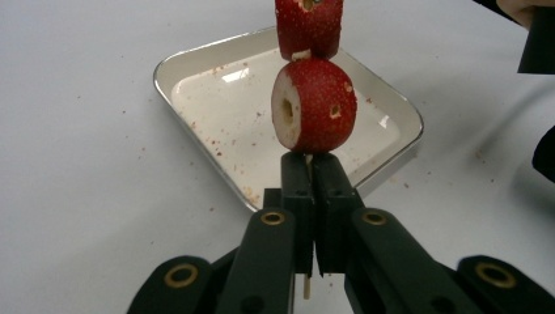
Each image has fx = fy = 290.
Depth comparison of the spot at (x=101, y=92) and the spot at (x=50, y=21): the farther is the spot at (x=50, y=21).
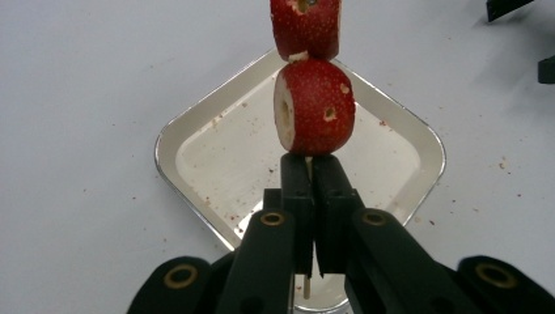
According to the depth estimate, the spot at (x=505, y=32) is two hundred seventy-six millimetres from the camera.
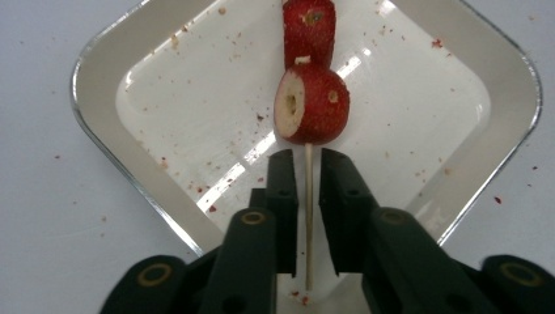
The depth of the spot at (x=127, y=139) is one hundred nineteen millimetres.
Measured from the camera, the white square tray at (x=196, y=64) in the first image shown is two hundred twelve millimetres away.
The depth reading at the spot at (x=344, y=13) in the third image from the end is three hundred twenty-three millimetres.
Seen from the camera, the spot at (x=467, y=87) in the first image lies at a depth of two hundred seventy-five millimetres.
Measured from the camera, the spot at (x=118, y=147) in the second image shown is one hundred ninety-four millimetres away.
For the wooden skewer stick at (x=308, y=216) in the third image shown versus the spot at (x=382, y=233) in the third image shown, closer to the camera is the spot at (x=382, y=233) in the third image shown.
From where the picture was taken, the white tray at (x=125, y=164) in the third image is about one hundred four millimetres away.
